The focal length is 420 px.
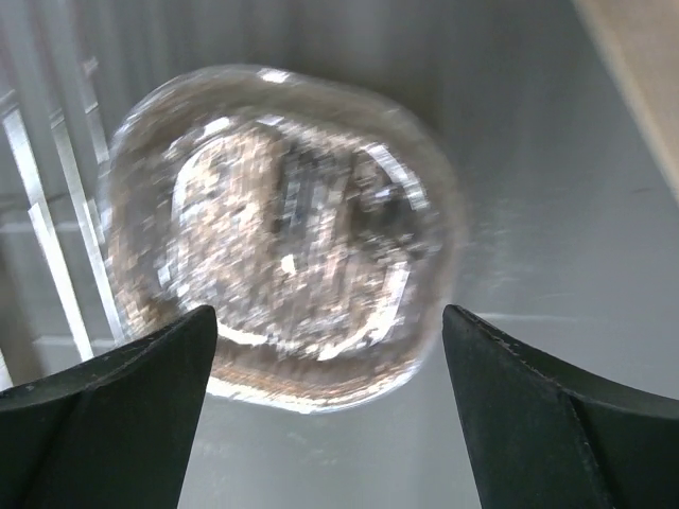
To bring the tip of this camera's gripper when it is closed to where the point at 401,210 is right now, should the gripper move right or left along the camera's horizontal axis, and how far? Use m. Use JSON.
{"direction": "right", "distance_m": 0.032}

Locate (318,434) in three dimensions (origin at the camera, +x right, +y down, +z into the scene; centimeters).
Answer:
(-1.2, 10.6, 25.0)

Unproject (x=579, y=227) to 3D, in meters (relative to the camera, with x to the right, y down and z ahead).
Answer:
(0.113, -0.014, 0.193)

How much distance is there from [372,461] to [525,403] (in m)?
0.19

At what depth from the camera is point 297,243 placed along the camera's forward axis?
181 mm

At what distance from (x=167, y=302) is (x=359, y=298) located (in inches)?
3.63

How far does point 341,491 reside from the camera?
0.26 m

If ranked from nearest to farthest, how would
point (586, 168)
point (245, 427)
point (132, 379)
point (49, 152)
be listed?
point (132, 379)
point (586, 168)
point (49, 152)
point (245, 427)

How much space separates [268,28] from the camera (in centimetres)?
18.0

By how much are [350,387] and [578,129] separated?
155mm

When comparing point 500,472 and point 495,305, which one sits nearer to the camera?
point 500,472

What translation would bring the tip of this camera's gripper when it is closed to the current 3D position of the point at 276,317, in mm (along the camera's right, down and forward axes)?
(-26, 8, 44)

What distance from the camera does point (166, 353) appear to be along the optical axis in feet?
0.34

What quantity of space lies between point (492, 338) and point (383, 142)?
10.5 centimetres

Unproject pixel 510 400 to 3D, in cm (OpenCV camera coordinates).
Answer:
(3.9, 3.2, 9.3)

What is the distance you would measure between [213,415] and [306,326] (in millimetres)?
109

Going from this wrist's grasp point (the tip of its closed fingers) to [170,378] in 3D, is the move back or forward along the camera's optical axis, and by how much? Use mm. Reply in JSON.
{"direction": "back", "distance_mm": 43}

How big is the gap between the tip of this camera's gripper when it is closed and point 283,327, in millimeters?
52

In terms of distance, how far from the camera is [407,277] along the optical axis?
7.47 inches

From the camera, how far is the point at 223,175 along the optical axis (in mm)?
176

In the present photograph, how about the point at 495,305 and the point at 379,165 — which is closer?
the point at 379,165

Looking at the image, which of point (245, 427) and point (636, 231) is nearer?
point (636, 231)

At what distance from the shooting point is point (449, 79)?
179 mm

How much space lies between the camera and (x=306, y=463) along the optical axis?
0.849 ft

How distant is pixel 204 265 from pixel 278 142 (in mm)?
67

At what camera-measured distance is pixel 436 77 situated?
0.18 metres

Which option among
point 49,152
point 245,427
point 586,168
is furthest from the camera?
point 245,427
